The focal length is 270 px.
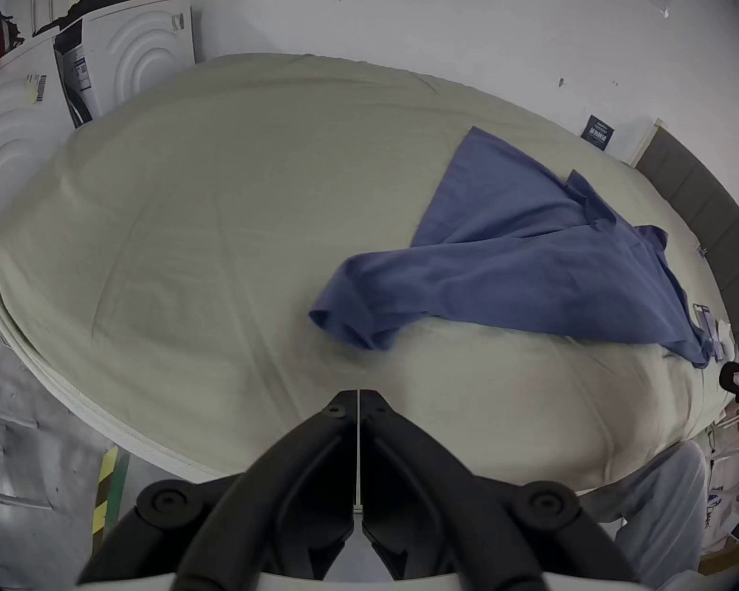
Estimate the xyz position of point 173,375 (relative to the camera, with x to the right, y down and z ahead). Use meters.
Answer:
(-0.135, 0.058, 0.150)

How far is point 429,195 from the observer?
28.8 centimetres

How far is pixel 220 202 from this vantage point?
0.773 ft

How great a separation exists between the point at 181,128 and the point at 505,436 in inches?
22.61

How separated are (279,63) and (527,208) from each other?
2.761 feet

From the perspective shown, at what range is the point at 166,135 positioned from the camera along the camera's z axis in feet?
0.979

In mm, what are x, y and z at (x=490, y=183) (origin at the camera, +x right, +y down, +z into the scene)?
(166, -149, 319)

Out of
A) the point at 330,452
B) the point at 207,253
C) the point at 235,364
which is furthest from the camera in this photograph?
the point at 207,253

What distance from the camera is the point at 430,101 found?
1.636 feet

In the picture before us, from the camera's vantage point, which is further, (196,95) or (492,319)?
(196,95)

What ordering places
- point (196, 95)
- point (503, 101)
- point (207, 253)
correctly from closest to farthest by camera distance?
point (207, 253)
point (196, 95)
point (503, 101)

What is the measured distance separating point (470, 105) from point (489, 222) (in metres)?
0.525

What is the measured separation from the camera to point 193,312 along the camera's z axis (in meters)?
0.176

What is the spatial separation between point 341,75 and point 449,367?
0.724 m

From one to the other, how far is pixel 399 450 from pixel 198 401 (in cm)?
14.4

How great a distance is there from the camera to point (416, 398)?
0.173 m

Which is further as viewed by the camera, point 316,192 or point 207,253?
point 316,192

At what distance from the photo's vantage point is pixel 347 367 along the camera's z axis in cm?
17.7

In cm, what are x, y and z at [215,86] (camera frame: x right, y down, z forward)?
(-36.0, -48.5, 43.1)

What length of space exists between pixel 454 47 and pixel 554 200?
0.919 meters

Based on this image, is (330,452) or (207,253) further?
(207,253)

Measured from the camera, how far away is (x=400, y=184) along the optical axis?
0.290 metres

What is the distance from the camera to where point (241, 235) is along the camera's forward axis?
0.715 feet
